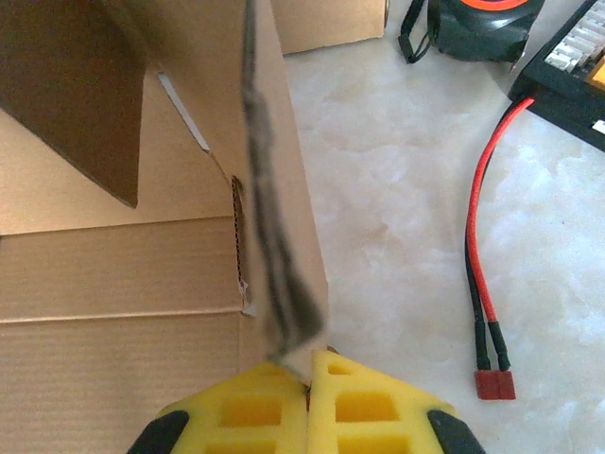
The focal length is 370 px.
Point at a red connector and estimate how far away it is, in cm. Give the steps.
Location: (494, 383)
Edges: (495, 371), (495, 399)
Size in pixels = 399 - 371 = 28 px
True size: about 1.1 cm
Distance from the camera = focal length * true size / size in pixels = 370 * 1.1 / 28 = 14.5 cm
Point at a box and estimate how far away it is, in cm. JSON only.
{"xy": [123, 250], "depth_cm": 19.5}
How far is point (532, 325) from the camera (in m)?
0.159
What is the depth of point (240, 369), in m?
0.168
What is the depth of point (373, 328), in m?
0.167
